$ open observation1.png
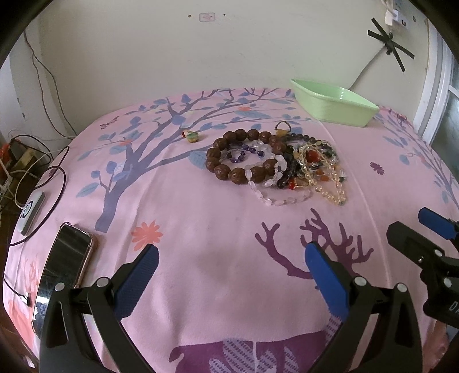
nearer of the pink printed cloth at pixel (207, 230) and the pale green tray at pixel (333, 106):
The pink printed cloth.
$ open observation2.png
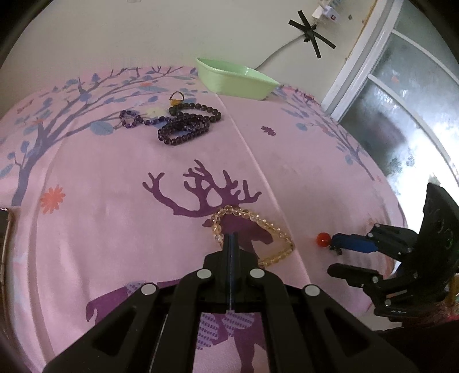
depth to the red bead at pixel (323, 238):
159 mm.
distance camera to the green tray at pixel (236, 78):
283 mm.
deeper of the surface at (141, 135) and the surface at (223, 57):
The surface at (223, 57).
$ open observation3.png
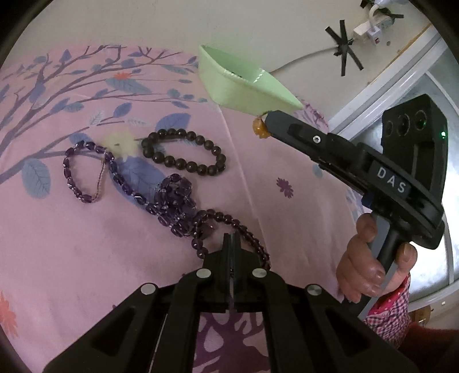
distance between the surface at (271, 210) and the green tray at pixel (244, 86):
154 mm.
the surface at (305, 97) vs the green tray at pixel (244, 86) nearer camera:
The green tray at pixel (244, 86).
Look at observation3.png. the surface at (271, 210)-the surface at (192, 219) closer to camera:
The surface at (192, 219).
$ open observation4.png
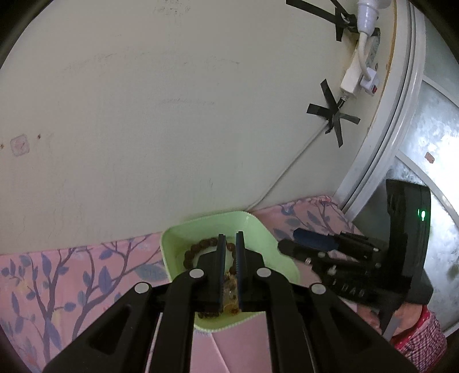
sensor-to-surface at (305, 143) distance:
302 mm.
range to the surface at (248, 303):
65 mm.
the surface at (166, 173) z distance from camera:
220 mm.
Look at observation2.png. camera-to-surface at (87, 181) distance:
125 mm.
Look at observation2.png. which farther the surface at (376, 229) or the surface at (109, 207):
The surface at (376, 229).
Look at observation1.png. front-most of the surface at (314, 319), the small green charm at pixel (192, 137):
The surface at (314, 319).
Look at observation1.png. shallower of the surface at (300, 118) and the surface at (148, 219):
The surface at (148, 219).
